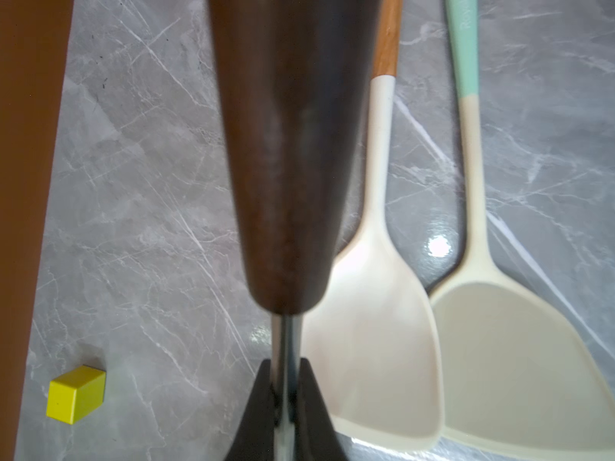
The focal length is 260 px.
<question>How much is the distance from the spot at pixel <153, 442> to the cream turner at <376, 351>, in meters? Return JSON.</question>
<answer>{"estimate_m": 0.214}</answer>
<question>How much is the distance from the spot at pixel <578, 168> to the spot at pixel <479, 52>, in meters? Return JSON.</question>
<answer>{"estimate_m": 0.100}</answer>
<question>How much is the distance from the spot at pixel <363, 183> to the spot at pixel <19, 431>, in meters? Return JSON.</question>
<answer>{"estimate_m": 0.412}</answer>
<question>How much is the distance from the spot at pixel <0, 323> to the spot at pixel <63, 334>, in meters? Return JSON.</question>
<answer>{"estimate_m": 0.094}</answer>
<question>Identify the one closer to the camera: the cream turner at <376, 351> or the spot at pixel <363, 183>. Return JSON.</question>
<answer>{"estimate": "cream turner at <376, 351>"}</answer>
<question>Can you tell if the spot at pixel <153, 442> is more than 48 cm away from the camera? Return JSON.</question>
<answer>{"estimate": false}</answer>
